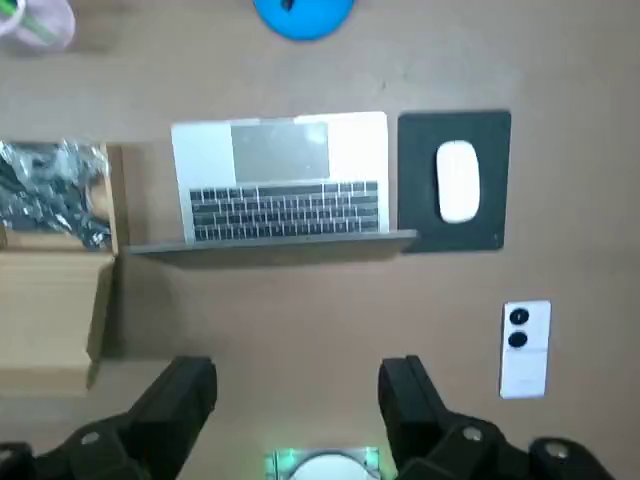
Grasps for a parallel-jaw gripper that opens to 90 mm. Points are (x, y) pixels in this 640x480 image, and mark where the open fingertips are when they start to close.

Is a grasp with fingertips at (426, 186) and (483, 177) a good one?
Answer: Yes

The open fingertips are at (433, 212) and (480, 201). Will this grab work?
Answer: Yes

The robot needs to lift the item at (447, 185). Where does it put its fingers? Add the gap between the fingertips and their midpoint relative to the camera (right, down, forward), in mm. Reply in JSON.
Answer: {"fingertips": [[429, 185], [480, 179]], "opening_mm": 76, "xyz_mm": [193, -90, 564]}

